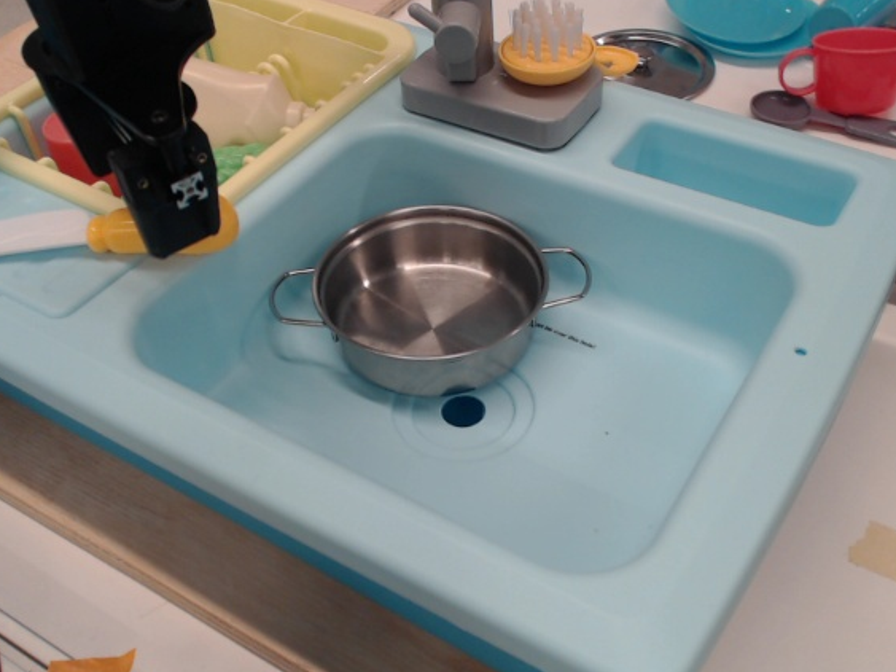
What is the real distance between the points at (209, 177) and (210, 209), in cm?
1.9
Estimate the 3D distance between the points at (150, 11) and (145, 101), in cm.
2.9
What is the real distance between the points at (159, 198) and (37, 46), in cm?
7.6
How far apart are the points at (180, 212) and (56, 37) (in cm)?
6.5
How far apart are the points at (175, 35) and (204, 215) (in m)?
0.060
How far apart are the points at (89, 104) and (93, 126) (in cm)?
0.9
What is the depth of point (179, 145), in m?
0.288
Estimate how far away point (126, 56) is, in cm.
29.4
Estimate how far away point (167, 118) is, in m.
0.278
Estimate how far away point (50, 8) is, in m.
0.272
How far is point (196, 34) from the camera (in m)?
0.302
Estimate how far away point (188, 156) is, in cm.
29.8
